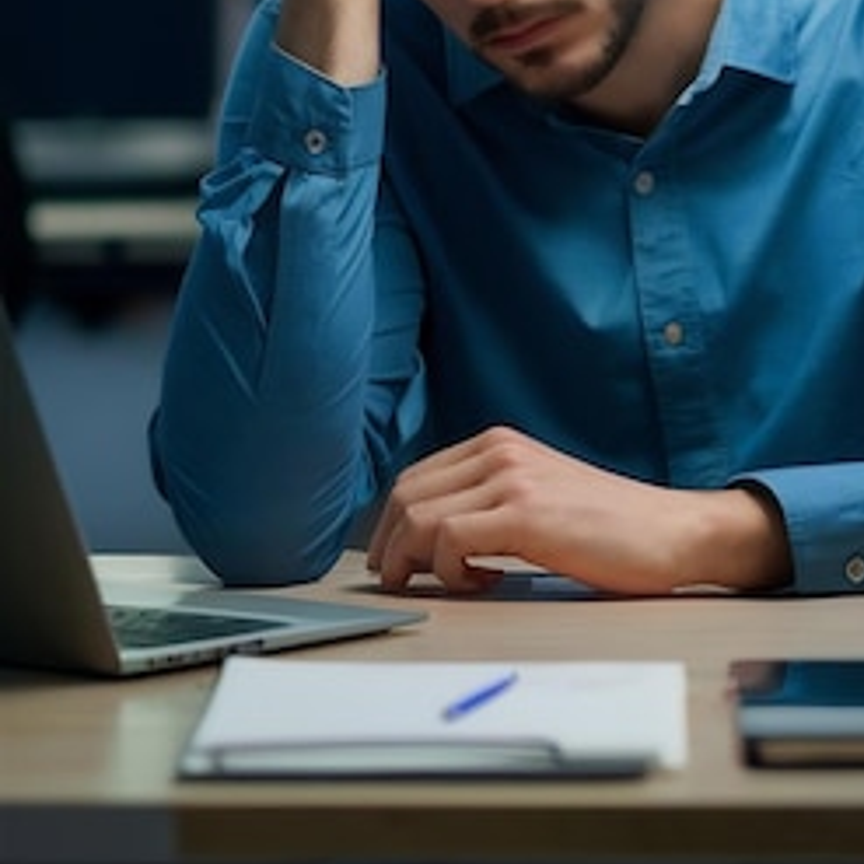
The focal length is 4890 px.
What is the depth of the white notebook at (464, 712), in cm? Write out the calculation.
Edges: (200, 718), (688, 718)
Actual size across the line of sight ~ 20.5 cm
Size in the image = 688 - 200 = 488 px
Distance = focal length * actual size / size in the image = 4890 * 20.5 / 488 = 205.4 cm
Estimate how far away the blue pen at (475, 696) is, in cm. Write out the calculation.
Edges: (441, 718), (518, 677)
Actual size across the line of sight ~ 3.8 cm
Size in the image = sqrt((518 - 441)**2 + (718 - 677)**2) = 87 px
Distance = focal length * actual size / size in the image = 4890 * 3.8 / 87 = 213.6 cm
